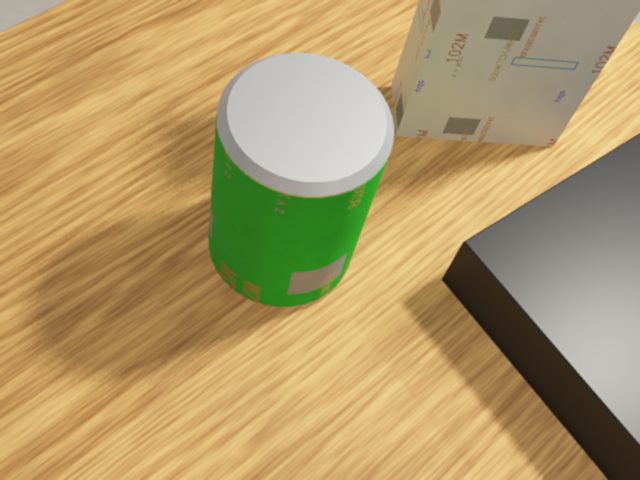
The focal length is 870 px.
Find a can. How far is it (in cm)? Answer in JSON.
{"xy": [294, 175], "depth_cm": 34.0}
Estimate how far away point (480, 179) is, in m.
0.490
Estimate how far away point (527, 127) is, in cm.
49.2
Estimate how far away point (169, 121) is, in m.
0.479
